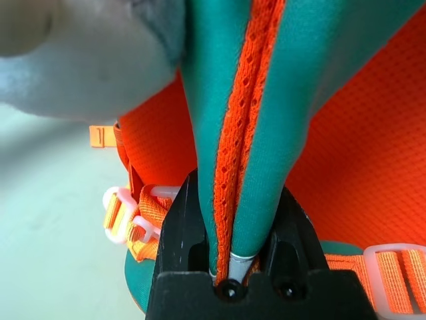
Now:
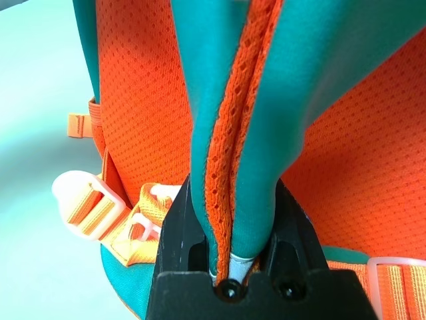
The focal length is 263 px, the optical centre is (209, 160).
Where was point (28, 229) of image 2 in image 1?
[65, 238]
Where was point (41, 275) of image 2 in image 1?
[82, 278]
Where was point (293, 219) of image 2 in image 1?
on the gripper
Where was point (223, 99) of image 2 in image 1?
moved
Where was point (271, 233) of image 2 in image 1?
on the gripper
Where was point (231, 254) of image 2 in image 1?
moved
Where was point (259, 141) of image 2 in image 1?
moved
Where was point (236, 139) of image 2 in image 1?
moved
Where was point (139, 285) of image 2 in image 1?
hidden
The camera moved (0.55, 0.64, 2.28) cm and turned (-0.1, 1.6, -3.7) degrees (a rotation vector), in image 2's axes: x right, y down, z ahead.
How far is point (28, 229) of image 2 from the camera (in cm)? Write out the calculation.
In image 1: (65, 238)
Lens distortion: small
Without the rotation = (65, 238) rotated by (0.1, -1.6, 3.7) degrees = (51, 229)
Shift in x = 51 - 28 = 23 px
Pixels from centre = 51 - 209 = -158 px
Depth = (focal length * move right - pixels from centre * move ahead) / shift = (263 * 0.55 - (-158) * 2.28) / 23 = (144.65 - (-360.24)) / 23 = 504.89 / 23 = 22.0 cm
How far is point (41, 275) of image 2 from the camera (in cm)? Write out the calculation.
In image 1: (82, 278)
Lens distortion: small
Without the rotation = (82, 278) rotated by (0.1, -1.6, 3.7) degrees = (65, 270)
Shift in x = 65 - 41 = 24 px
Pixels from centre = 65 - 209 = -144 px
Depth = (focal length * move right - pixels from centre * move ahead) / shift = (263 * 0.55 - (-144) * 2.28) / 24 = (144.65 - (-328.32)) / 24 = 472.97 / 24 = 19.7 cm
